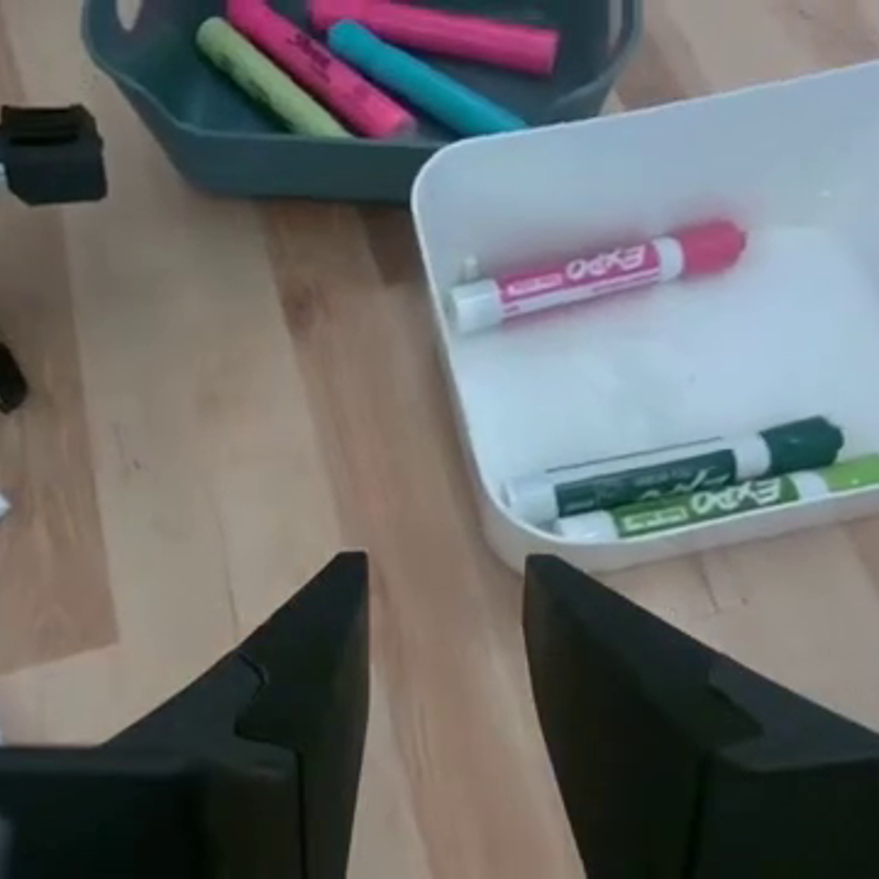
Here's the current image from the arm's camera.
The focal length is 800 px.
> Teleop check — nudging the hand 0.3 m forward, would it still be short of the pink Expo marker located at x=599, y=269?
No
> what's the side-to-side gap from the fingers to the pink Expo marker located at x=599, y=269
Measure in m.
Right by 0.077 m
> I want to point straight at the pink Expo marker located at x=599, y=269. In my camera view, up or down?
Up
